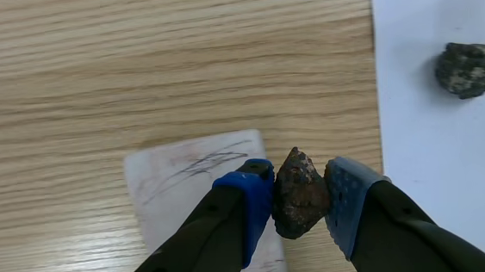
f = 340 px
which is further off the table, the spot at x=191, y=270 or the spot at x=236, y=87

It's the spot at x=191, y=270.

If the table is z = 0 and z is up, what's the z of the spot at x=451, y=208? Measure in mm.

It's 0 mm up.

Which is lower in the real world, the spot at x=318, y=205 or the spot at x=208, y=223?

It's the spot at x=318, y=205.

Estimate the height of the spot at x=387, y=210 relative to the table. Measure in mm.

It's 54 mm up.

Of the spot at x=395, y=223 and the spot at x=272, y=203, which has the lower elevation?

The spot at x=272, y=203 is lower.

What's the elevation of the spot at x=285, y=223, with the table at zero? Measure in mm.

Its height is 23 mm.

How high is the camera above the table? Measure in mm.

The camera is at 153 mm.

